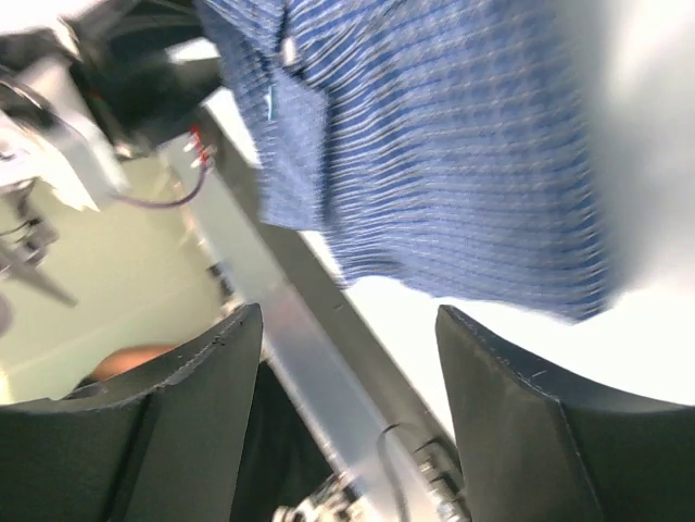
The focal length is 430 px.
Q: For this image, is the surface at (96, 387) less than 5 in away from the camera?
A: Yes.
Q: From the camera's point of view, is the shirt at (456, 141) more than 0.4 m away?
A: No.
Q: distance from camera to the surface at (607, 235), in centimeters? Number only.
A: 16.4
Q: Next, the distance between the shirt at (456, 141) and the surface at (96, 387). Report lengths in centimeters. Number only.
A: 17.7
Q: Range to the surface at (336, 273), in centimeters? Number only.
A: 40.9
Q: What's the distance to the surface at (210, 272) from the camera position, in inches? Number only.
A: 37.7
